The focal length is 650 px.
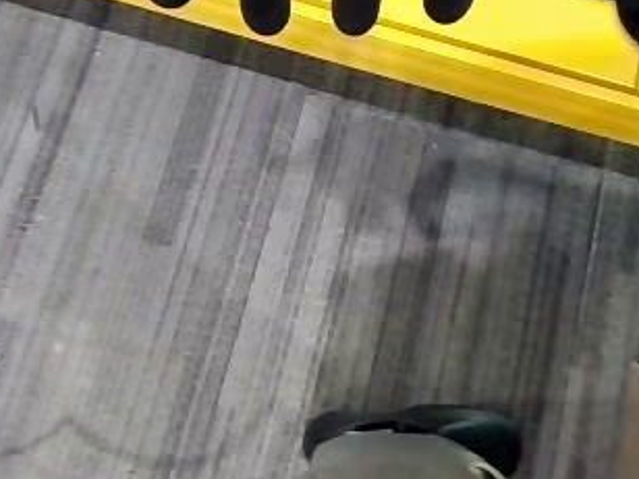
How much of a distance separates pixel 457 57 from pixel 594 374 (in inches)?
13.17

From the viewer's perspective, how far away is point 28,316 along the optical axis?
0.571 metres

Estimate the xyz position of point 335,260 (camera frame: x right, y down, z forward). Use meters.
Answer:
(0.014, 0.018, 0.586)

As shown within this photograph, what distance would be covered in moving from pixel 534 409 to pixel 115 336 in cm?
37.4

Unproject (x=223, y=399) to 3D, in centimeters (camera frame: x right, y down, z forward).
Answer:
(-8.5, 13.8, 57.0)

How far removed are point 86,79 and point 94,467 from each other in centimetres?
34.7

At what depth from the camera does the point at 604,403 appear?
576mm

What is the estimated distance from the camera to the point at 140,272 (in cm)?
57.9

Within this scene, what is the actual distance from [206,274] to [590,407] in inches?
14.14

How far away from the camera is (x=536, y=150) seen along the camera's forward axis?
0.601m

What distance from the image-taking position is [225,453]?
56.5 centimetres

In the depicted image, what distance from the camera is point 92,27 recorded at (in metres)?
0.598

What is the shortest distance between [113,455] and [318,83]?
0.379m

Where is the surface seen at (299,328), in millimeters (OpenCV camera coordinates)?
(-18, 79, 579)

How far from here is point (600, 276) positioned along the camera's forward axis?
58.8 cm

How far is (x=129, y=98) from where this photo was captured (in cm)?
59.3

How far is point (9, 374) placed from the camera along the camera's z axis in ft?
1.855

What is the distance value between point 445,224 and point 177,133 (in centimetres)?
26.4
